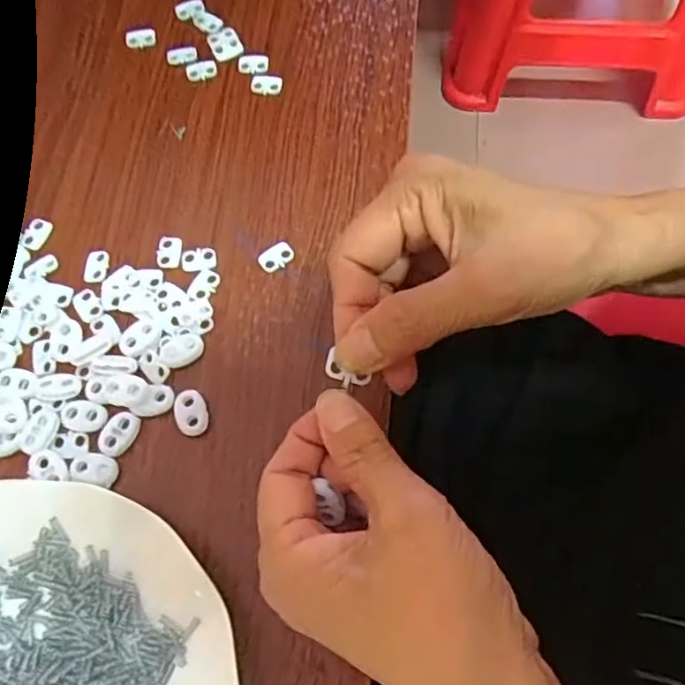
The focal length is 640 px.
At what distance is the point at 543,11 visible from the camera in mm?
1298

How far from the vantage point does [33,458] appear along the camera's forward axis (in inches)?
11.88

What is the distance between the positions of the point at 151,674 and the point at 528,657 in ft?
0.52

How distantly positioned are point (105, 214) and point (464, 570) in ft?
0.91

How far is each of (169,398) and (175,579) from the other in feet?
0.29

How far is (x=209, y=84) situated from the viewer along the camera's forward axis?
1.304ft

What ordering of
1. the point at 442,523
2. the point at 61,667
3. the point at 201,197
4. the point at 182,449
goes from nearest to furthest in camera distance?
1. the point at 442,523
2. the point at 61,667
3. the point at 182,449
4. the point at 201,197

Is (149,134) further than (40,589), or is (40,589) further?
(149,134)

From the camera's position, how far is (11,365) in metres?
0.33

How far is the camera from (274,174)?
0.37m

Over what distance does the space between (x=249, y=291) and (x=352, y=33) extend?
191 millimetres

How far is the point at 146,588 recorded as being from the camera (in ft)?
0.89

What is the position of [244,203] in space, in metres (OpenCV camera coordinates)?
(-0.056, -0.079, 0.363)

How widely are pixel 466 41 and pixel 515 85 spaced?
14.1 centimetres

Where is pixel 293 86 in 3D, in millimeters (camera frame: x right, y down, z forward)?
(-30, -158, 394)

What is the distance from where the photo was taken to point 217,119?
388mm

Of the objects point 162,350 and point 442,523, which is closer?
point 442,523

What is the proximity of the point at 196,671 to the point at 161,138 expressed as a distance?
0.29 metres

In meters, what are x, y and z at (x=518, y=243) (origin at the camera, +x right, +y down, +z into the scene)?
(0.062, -0.035, 0.223)

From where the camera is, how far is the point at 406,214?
237 mm

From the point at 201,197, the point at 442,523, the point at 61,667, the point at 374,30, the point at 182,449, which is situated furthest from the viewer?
the point at 374,30

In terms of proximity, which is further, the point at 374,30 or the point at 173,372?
the point at 374,30

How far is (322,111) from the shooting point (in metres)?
0.39
